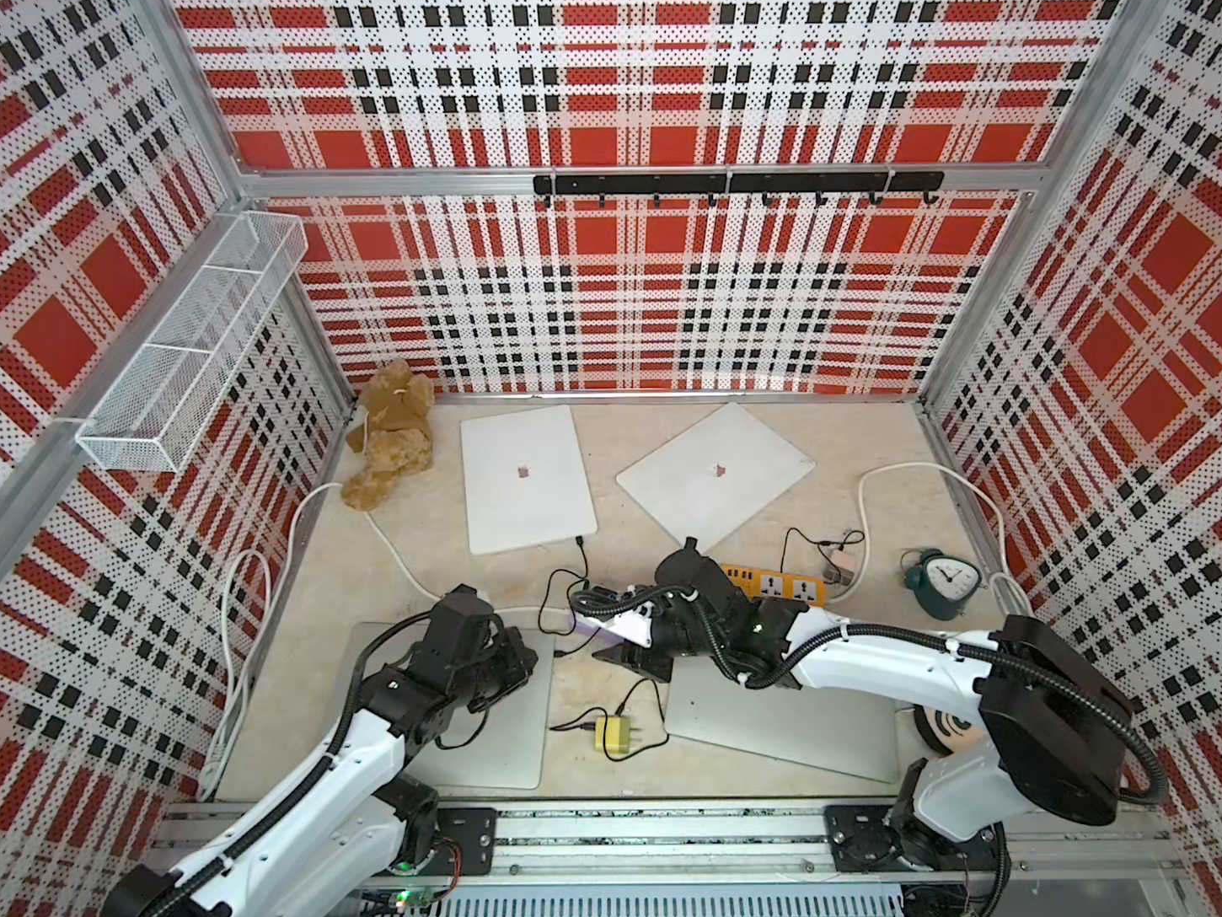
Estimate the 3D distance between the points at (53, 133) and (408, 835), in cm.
80.9
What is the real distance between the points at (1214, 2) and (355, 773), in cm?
118.3
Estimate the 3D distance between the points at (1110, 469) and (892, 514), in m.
0.31
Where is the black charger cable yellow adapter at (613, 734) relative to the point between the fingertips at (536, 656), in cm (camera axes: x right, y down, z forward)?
10.5, 9.1, -3.2
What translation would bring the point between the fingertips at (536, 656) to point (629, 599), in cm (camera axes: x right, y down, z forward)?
12.5, -9.6, -7.6
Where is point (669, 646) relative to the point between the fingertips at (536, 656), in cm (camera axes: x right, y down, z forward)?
16.9, -5.7, -14.0
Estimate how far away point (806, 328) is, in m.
1.18
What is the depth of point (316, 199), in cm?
95.0
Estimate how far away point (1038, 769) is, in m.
0.44
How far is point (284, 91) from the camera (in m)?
0.83
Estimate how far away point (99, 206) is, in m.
0.68
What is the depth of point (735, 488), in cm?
108.4
